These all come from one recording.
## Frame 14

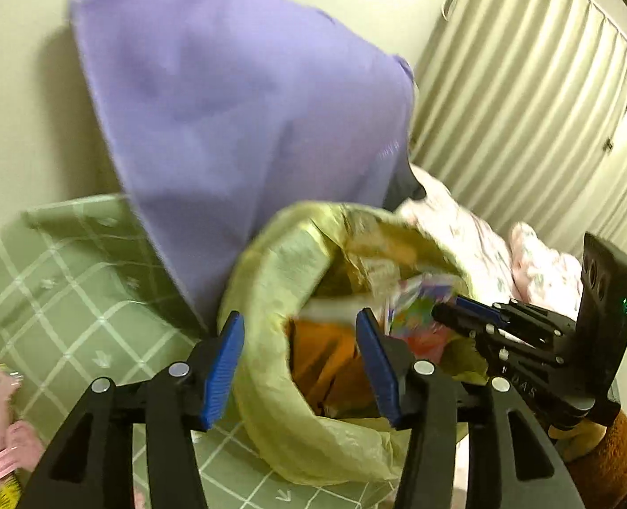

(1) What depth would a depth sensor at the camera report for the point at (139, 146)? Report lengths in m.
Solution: 0.163 meters
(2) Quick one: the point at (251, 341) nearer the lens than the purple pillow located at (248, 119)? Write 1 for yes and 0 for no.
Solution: 1
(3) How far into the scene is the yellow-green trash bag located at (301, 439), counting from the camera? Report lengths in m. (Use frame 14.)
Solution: 0.134 meters
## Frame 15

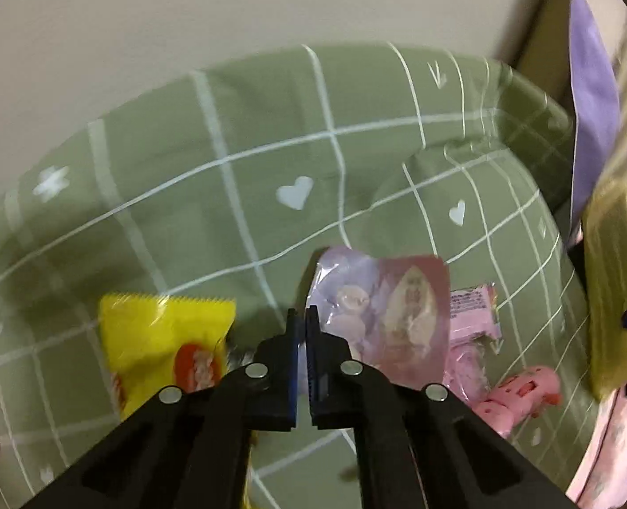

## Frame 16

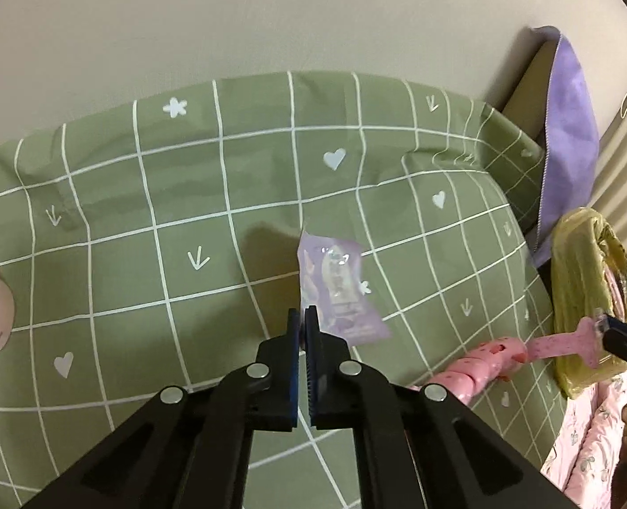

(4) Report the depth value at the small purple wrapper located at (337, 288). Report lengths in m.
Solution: 0.163 meters
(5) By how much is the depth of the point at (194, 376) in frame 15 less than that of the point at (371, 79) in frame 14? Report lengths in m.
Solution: 0.307 meters
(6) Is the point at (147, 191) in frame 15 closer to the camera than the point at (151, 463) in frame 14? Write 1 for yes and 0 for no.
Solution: 0
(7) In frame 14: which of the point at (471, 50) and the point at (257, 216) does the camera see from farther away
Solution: the point at (471, 50)
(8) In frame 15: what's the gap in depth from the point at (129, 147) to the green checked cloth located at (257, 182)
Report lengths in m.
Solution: 0.027 meters
